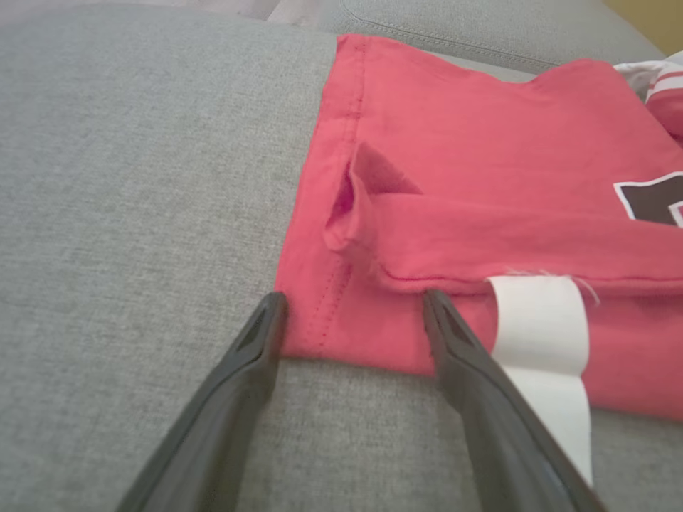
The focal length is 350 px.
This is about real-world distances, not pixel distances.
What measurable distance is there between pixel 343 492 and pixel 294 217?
0.083 metres

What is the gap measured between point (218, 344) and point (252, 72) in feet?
0.534

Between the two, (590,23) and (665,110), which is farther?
(590,23)

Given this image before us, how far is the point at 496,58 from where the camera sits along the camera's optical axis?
42.5 centimetres

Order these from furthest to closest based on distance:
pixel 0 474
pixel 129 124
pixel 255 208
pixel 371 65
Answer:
pixel 371 65 → pixel 129 124 → pixel 255 208 → pixel 0 474

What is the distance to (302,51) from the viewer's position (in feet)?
0.757

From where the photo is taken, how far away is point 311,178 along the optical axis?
0.135 m

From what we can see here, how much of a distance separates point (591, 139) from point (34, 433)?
0.252 meters

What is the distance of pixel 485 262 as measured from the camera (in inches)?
4.35

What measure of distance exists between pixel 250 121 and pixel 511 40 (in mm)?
420

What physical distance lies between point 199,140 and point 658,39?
859mm

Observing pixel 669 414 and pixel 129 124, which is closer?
pixel 669 414

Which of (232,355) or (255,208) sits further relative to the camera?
(255,208)

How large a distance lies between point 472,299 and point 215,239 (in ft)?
0.280

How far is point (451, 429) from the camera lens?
8.8 cm

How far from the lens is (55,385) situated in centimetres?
8.5

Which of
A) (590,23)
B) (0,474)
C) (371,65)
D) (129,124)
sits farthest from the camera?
(590,23)

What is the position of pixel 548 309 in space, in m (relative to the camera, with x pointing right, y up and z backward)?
(0.058, -0.015, -0.095)

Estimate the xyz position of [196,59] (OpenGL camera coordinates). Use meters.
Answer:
(-0.083, 0.112, -0.202)

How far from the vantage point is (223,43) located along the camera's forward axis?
0.224 m

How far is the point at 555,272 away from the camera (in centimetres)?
10.8

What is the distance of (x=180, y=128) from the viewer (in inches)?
6.08

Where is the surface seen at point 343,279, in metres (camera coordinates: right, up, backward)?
(0.001, -0.007, -0.108)
